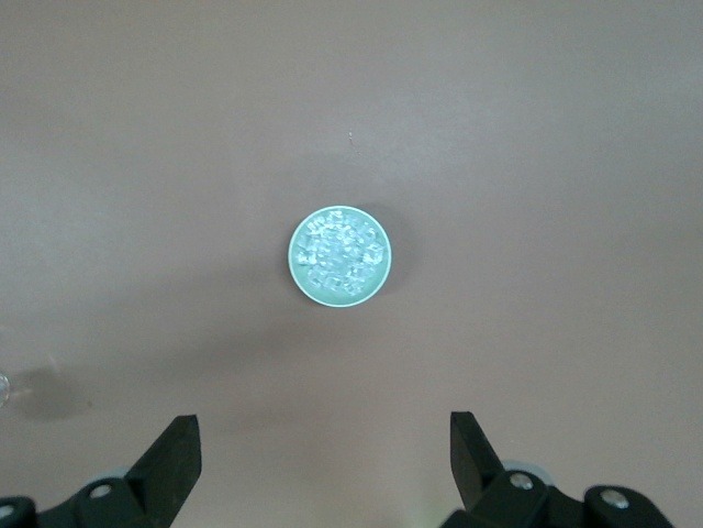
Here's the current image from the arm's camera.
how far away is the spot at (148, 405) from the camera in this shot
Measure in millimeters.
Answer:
Close to 636 millimeters.
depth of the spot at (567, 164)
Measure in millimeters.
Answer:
597 millimeters or so.
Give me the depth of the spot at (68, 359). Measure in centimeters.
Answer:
Close to 62.1 centimeters.
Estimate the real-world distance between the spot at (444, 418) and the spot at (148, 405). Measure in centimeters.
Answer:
I'd say 45.0 centimeters.
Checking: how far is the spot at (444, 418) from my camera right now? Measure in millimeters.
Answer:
About 655 millimeters from the camera.
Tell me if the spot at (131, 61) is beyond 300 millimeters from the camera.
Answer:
Yes.
